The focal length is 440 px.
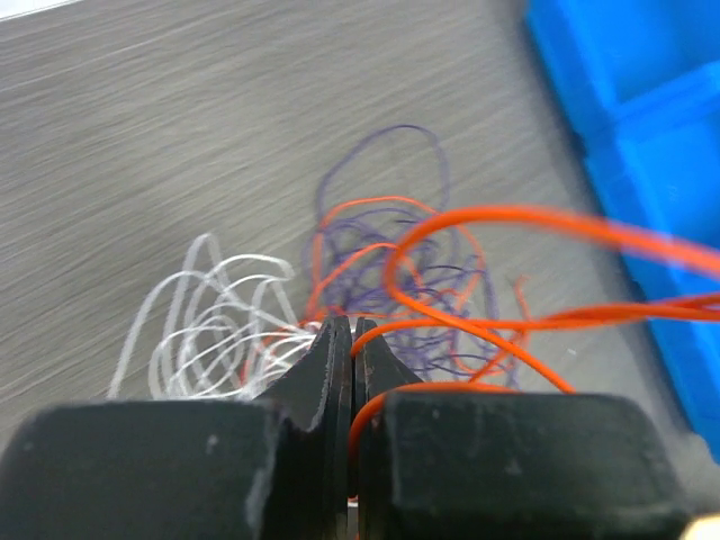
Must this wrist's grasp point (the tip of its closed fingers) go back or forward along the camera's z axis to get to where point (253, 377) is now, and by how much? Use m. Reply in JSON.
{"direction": "forward", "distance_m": 0.145}

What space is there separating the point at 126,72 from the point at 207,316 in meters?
0.176

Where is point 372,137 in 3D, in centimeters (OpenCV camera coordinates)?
(0.9, -10.7, 35.0)

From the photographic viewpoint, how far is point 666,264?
1.184ft

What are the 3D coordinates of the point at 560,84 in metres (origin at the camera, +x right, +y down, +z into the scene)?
(0.179, -0.168, 0.394)

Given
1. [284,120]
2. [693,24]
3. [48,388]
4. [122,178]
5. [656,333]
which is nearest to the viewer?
[48,388]

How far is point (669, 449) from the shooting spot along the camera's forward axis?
1.302 feet

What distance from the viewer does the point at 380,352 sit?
10.7 centimetres

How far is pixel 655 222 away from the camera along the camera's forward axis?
0.359 m

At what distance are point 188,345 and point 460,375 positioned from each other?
7.81 inches

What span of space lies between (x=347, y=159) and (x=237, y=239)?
0.342 ft

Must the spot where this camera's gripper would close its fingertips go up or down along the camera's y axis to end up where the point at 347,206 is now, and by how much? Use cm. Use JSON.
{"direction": "up", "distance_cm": 6.8}

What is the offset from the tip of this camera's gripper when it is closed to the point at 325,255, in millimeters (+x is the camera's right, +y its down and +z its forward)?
(-23, -30, 174)

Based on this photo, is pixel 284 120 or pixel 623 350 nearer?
pixel 284 120

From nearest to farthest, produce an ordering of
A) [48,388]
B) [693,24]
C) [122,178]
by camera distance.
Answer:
[48,388]
[122,178]
[693,24]

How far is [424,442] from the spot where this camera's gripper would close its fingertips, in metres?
0.117

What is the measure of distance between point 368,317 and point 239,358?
0.095 meters

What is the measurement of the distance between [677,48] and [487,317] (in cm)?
39.5

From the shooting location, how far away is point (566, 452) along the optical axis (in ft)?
0.106

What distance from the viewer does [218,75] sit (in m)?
0.318

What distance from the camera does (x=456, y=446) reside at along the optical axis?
0.032 m

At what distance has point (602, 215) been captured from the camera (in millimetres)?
414

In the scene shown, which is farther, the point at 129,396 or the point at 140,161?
the point at 140,161

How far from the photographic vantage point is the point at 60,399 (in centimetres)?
25.8

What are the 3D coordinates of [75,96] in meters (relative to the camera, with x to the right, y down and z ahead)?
(-0.187, -0.115, 0.286)

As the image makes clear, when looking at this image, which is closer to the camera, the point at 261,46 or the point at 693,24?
the point at 261,46

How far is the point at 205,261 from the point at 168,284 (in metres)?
0.027
